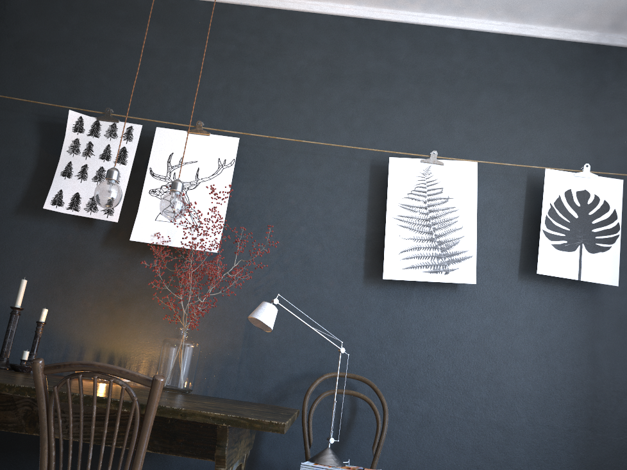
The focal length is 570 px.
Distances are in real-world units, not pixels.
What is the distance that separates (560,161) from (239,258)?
5.94 ft

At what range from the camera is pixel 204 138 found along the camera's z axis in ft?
10.0

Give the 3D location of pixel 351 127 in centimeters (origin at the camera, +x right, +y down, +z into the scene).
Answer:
(21, -60, 317)

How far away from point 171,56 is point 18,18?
3.13ft

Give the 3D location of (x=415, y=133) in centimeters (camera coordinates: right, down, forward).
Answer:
(56, -56, 316)

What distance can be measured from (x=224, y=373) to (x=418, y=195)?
1.35 metres

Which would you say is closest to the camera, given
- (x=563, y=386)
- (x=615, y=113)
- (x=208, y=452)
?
(x=208, y=452)

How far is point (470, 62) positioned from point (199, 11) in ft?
5.29

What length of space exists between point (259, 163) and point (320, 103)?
489mm

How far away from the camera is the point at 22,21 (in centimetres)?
337

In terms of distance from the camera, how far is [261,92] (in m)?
3.23

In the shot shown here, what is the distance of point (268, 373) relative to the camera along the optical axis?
2.82 meters

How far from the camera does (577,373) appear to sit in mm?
2807

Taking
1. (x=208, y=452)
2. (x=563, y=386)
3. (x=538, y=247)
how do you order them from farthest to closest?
(x=538, y=247) → (x=563, y=386) → (x=208, y=452)

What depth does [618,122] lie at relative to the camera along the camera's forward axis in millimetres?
3158

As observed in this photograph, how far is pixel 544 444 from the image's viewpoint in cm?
272

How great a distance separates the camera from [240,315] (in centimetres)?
290

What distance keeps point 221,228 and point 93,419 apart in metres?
1.42

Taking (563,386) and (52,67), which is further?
(52,67)

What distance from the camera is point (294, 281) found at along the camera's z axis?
2946 millimetres

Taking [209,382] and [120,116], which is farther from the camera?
[120,116]

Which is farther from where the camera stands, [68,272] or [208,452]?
[68,272]

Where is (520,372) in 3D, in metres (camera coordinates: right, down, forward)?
(1.03, 0.68, 2.81)
